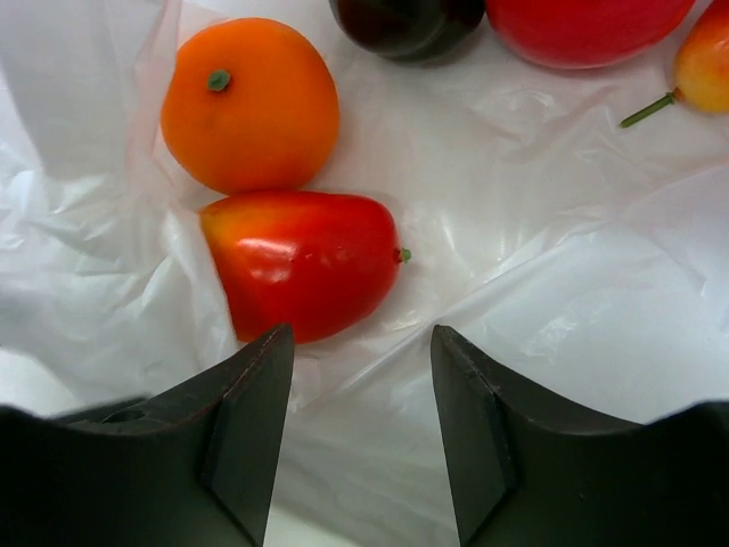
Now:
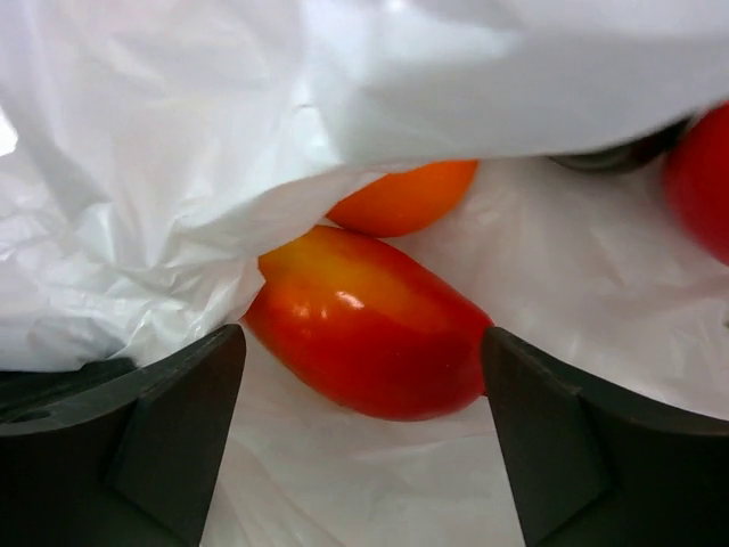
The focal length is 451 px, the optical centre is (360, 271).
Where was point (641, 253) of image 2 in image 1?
[520, 104]
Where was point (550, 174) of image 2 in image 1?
[417, 79]
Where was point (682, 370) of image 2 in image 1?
[603, 183]
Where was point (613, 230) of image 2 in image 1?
[488, 97]
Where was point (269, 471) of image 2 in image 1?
hidden
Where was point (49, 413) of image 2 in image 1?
on the gripper
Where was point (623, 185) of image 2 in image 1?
[480, 59]
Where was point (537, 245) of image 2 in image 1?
[429, 138]
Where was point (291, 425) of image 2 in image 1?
hidden
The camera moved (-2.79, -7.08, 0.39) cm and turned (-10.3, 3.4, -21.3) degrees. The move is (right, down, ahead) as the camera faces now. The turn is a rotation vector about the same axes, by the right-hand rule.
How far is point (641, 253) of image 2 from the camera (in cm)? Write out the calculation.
Same point in image 1: (520, 104)
Lens distortion: small
With the camera's turn undone = (520, 104) rotated by (10.3, -3.4, 21.3) degrees = (568, 83)
Disparity in y = 83 - 253 = -170 px
Pixels from centre = 83 - 271 = -188 px
Depth = (focal length × move down - pixels from centre × move ahead) / disparity = (451 × (-7.08) - (-188) × 0.39) / (-170) = (-3193.08 - (-73.32)) / (-170) = -3119.76 / (-170) = 18.4 cm
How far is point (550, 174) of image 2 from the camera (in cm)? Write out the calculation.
Same point in image 1: (417, 79)
Lens distortion: small
With the camera's turn undone = (417, 79) rotated by (10.3, -3.4, 21.3) degrees = (481, 12)
Disparity in y = 12 - 174 = -162 px
Pixels from centre = 12 - 271 = -259 px
Depth = (focal length × move down - pixels from centre × move ahead) / disparity = (451 × (-7.08) - (-259) × 0.39) / (-162) = (-3193.08 - (-101.01)) / (-162) = -3092.07 / (-162) = 19.1 cm
